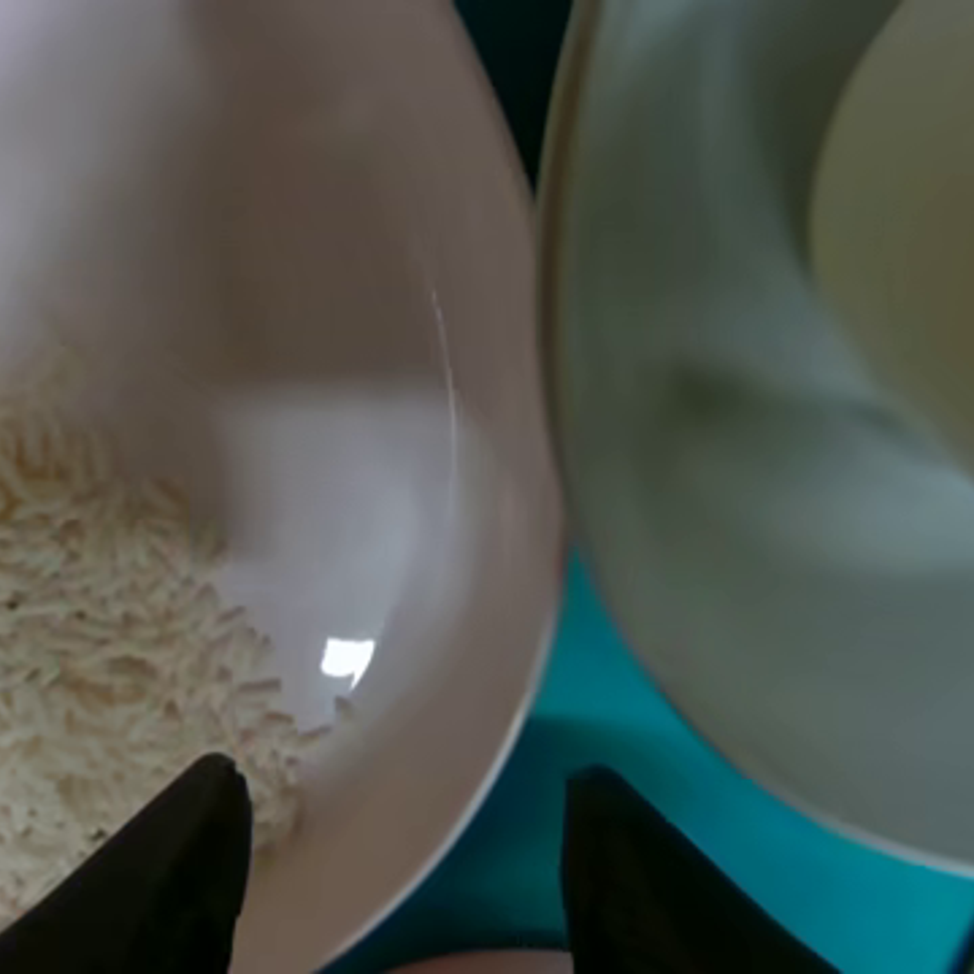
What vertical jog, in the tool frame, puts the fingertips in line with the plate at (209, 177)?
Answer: It's 6.0 centimetres up.
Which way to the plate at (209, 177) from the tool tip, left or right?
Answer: Left, no doubt.
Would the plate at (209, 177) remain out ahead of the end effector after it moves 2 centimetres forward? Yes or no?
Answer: yes
